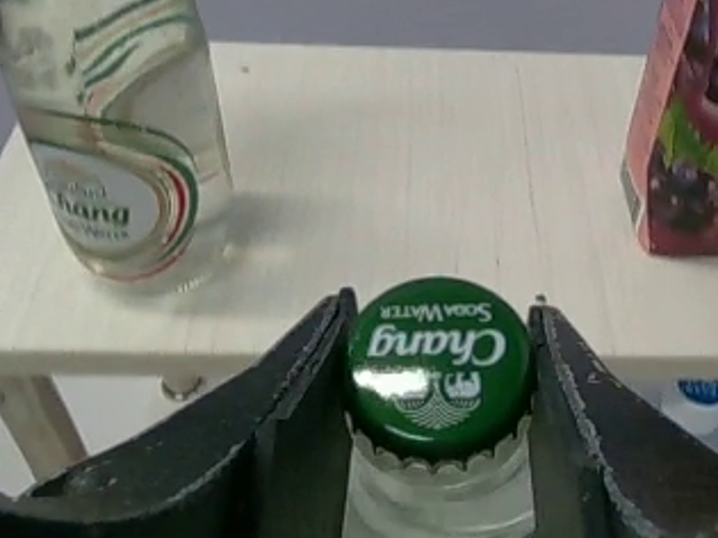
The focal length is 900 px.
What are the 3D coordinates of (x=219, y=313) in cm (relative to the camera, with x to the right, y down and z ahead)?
(-5.2, 1.7, 35.6)

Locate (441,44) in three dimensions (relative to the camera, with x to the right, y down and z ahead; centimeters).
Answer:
(5.5, -15.1, 59.1)

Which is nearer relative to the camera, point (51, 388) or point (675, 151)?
point (675, 151)

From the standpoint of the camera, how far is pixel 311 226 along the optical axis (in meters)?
0.39

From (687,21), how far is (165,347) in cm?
22.5

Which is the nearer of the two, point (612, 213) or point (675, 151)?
point (675, 151)

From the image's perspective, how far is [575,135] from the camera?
0.42m

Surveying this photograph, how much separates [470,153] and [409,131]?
3.3cm

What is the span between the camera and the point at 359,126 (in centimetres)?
43.0

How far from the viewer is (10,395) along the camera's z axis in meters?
0.39

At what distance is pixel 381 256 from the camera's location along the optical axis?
14.68 inches

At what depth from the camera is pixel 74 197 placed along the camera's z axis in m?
0.32

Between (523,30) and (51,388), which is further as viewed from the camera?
(523,30)

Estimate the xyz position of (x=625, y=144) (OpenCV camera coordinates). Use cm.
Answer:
(11.7, -5.4, 37.9)

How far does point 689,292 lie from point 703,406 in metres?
0.08

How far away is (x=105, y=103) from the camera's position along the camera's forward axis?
28.9 centimetres

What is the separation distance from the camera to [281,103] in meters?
0.44

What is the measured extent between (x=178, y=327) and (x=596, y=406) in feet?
0.89

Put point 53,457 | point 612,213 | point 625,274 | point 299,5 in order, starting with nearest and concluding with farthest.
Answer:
point 625,274 → point 612,213 → point 53,457 → point 299,5

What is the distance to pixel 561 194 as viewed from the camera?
0.39m

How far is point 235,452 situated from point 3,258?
1.049 feet

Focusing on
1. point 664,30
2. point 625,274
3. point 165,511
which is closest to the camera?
point 165,511

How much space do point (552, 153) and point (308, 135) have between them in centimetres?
11.6
